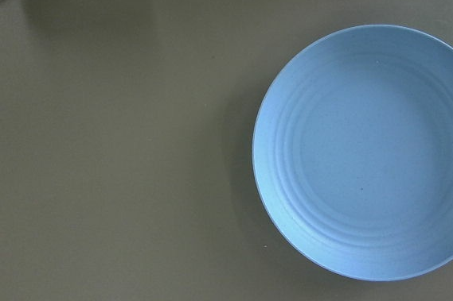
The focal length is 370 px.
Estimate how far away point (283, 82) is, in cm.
33.0
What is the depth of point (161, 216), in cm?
34.6
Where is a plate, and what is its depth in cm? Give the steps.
Pixel: (379, 136)
Edges: (379, 25), (379, 279)
Size in pixels = 279 − 25 = 254 px
Actual size ≈ 22.8 cm
Distance from the camera = focal length × actual size ÷ size in pixels = 370 × 22.8 ÷ 254 = 33.2 cm
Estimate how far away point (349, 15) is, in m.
0.357
